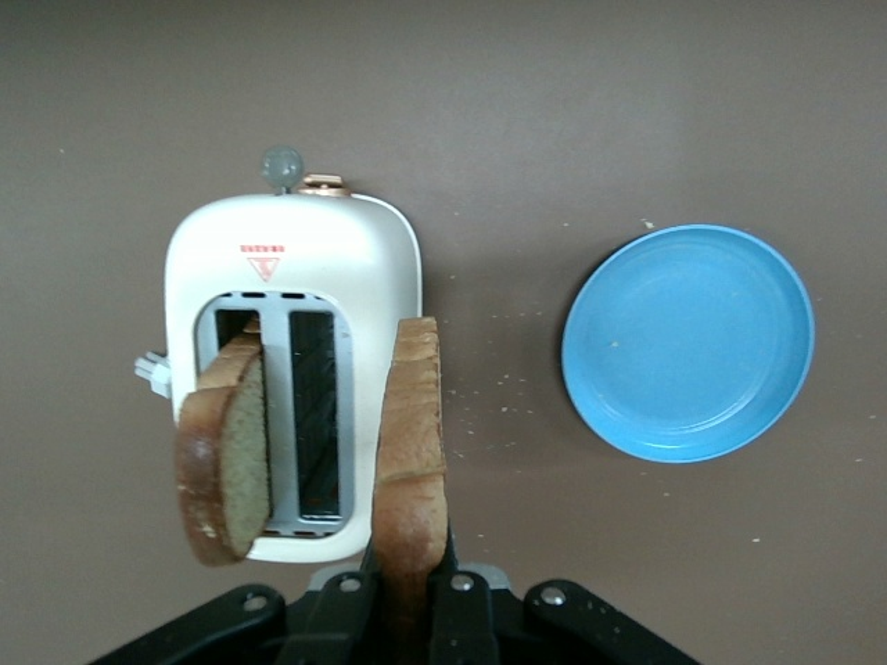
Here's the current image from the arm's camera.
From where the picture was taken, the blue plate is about 44.6 centimeters away.
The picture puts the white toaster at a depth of 28.3 centimeters.
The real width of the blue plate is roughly 19.9 centimeters.
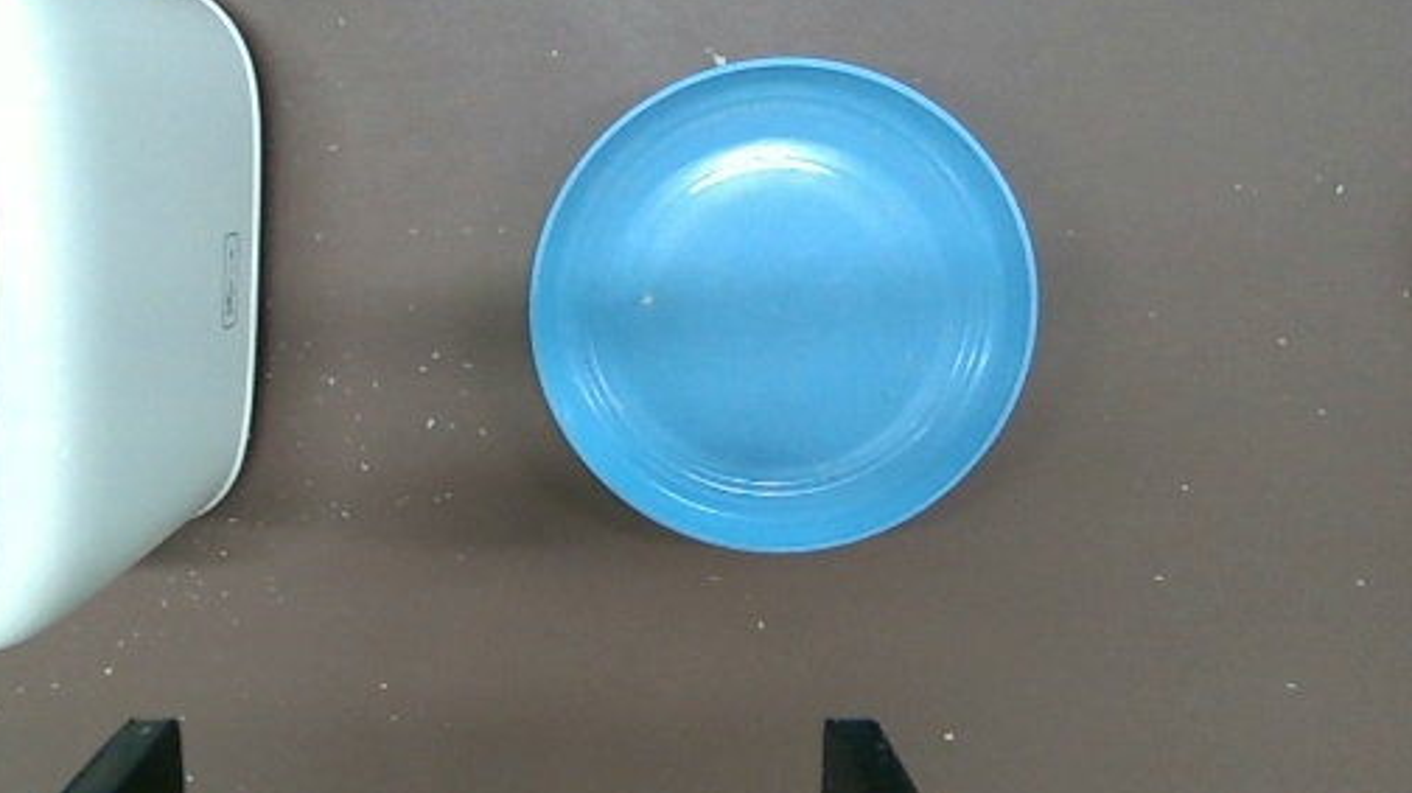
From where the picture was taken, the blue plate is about 44.7 centimeters away.
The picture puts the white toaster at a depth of 31.6 centimeters.
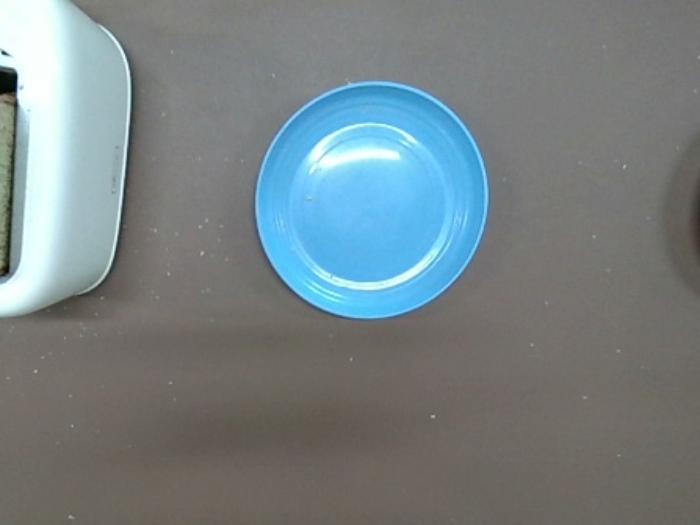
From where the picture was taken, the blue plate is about 53.5 centimeters away.
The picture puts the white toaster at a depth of 39.2 centimeters.
